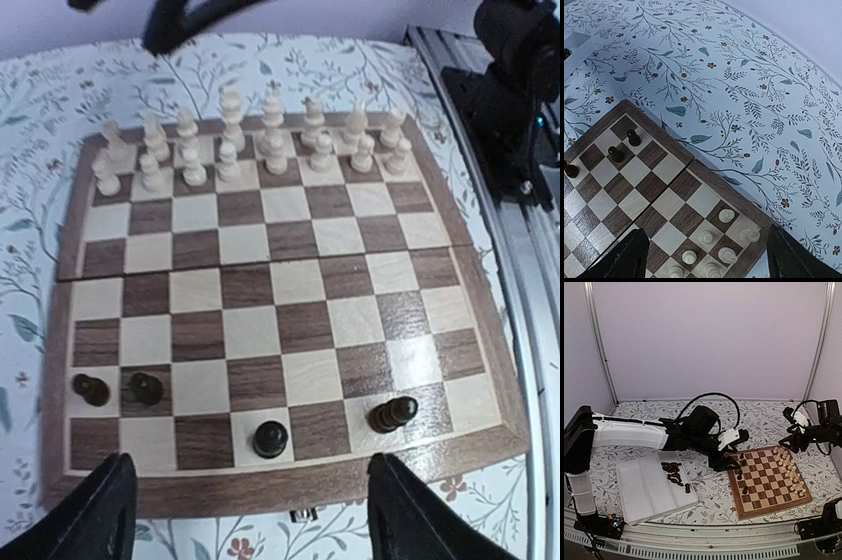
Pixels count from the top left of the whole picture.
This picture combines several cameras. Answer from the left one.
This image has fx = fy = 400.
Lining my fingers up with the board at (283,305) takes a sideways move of 1.8 cm right.
